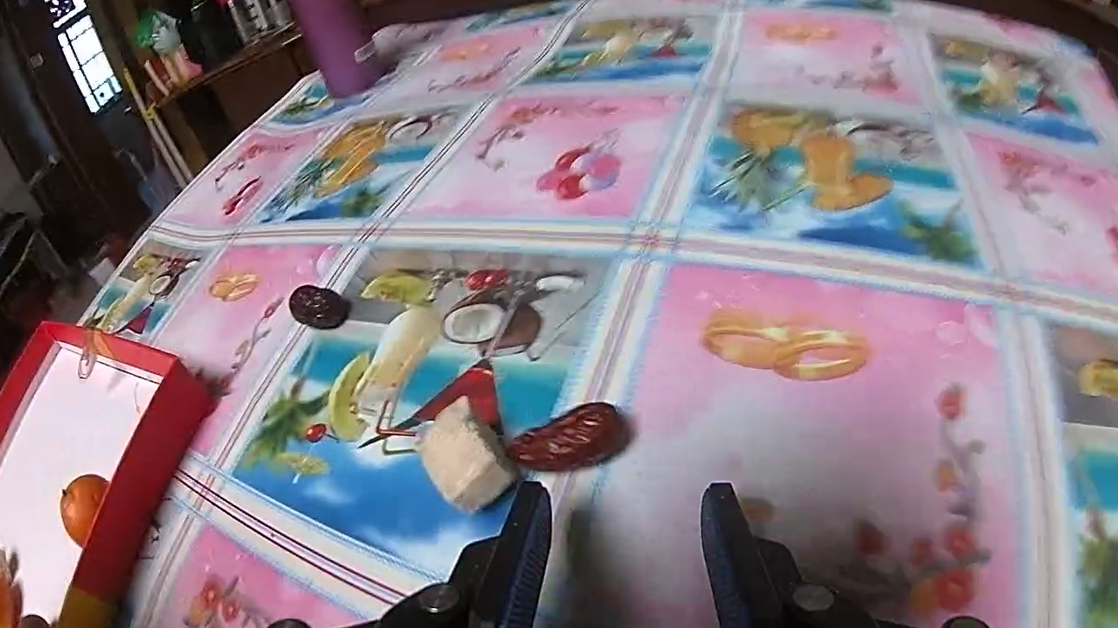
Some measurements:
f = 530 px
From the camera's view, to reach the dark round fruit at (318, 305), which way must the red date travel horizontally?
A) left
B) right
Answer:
A
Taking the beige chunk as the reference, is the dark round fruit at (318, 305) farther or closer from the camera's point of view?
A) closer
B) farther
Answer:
B
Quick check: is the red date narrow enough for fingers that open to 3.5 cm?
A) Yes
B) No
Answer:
A
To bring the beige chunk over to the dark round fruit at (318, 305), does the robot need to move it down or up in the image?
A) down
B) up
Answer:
B
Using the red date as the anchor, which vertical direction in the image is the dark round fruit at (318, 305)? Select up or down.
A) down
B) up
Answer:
B
